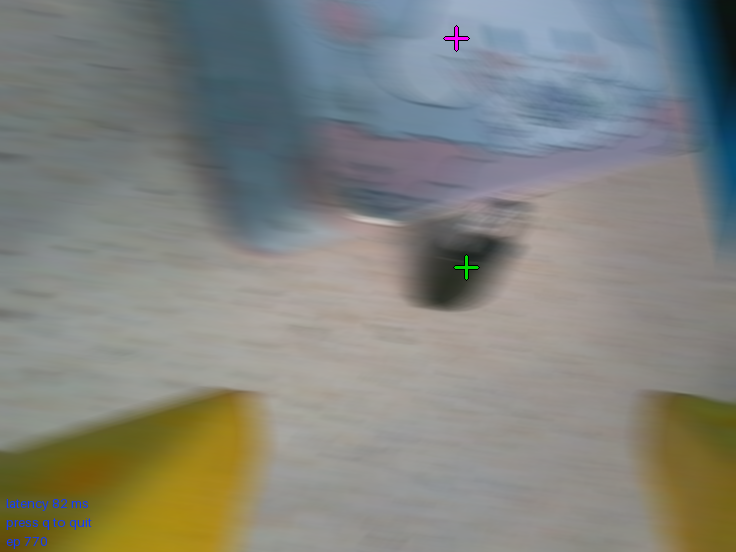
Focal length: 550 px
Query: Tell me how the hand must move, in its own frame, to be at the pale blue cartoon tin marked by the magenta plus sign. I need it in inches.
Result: 0.1 right / 1.9 up / 3.6 forward
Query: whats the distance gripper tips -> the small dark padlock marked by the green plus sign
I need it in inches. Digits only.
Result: 4.4
